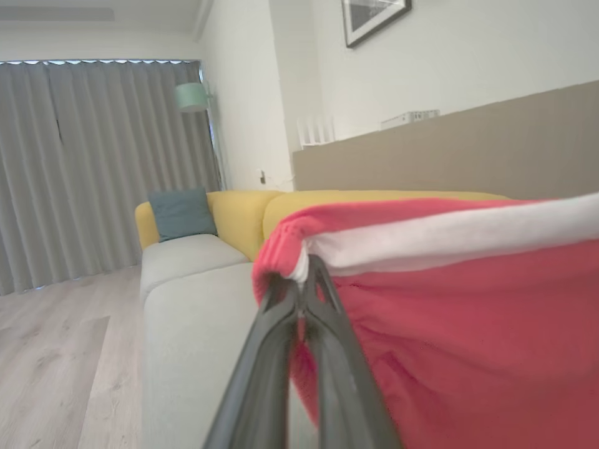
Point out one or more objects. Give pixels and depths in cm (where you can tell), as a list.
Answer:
- teal cushion [181, 214]: 252.7 cm
- garment [492, 299]

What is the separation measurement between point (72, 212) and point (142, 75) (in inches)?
62.79

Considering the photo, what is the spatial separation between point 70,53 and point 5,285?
90.63 inches

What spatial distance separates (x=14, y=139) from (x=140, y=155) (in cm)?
108.2

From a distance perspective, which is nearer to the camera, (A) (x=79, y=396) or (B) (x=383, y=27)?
(A) (x=79, y=396)

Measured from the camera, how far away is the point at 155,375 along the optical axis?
722mm

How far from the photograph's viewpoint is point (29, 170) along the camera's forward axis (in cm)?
280.4

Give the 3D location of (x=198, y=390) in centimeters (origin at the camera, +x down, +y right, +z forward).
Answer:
(34.9, -21.2, 61.8)

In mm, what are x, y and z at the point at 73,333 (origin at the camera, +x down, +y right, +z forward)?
(659, -1366, 1775)

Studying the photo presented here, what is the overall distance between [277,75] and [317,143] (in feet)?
1.513

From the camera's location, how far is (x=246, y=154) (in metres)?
2.584

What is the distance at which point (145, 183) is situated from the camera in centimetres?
328.3

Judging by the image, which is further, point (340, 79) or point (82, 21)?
point (82, 21)

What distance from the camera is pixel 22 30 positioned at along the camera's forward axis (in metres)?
2.692

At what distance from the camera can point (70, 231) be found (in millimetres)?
2985

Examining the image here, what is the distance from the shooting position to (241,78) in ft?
7.726

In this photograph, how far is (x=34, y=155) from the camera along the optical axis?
9.241ft

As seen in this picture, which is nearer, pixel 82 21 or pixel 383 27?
pixel 383 27
